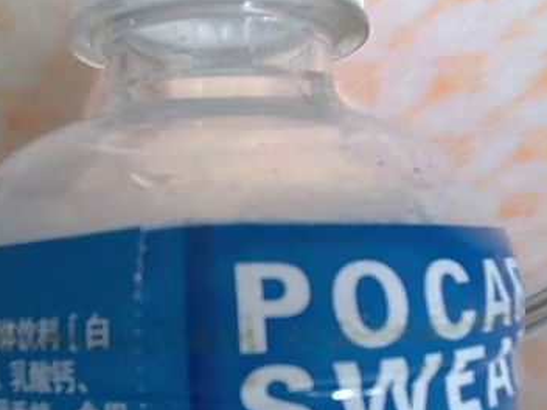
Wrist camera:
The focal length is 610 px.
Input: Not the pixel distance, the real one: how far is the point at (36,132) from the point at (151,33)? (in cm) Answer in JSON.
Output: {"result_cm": 50.9}
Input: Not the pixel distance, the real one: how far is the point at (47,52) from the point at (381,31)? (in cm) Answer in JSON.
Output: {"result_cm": 26.8}
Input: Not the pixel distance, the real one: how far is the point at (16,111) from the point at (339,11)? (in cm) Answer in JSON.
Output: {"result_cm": 50.4}
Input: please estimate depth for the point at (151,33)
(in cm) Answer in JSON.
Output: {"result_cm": 7.1}
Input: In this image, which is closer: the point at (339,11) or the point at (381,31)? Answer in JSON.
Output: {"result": "point at (339,11)"}
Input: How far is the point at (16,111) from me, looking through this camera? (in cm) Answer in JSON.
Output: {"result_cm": 51.8}
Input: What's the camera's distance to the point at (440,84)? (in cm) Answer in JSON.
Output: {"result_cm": 56.9}
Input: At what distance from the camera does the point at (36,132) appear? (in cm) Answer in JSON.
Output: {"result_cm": 53.8}
